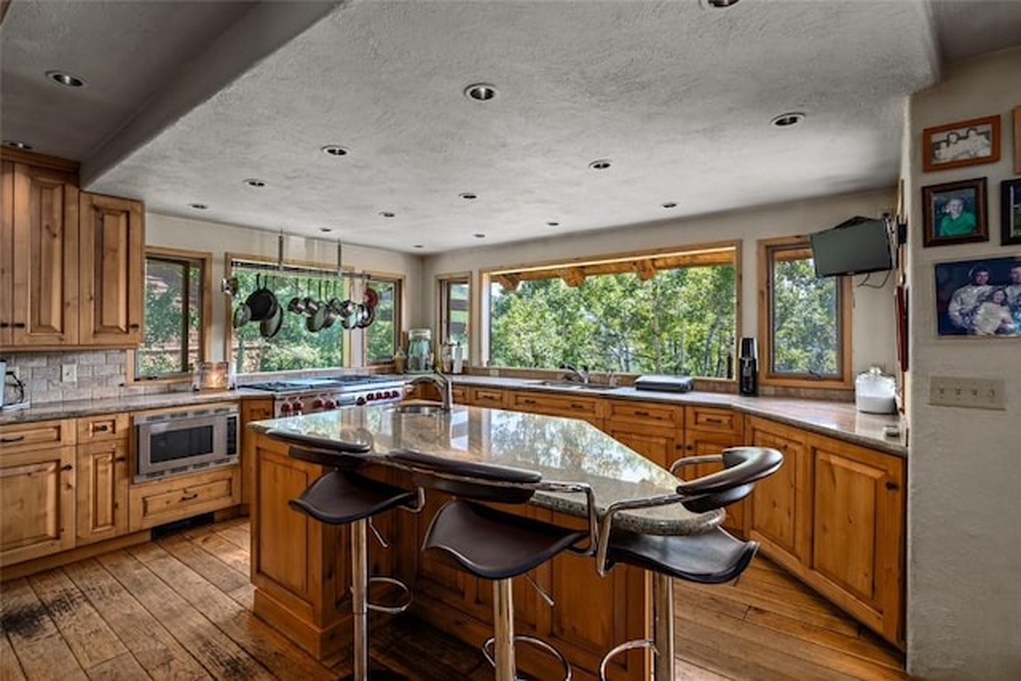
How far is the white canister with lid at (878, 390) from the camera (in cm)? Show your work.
Opposite edges: (875, 366), (875, 414)
Real size ≈ 27.6 cm
Apparent size = 414 − 366 = 48 px
Focal length ≈ 490 px
Distance from the camera = focal length × real size ÷ apparent size = 490 × 27.6 ÷ 48 = 281.8 cm
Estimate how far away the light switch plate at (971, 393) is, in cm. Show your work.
Opposite edges: (928, 390), (1005, 395)
Real size ≈ 28.6 cm
Apparent size = √((1005 − 928)² + (395 − 390)²) = 77 px
Distance from the camera = focal length × real size ÷ apparent size = 490 × 28.6 ÷ 77 = 182.0 cm
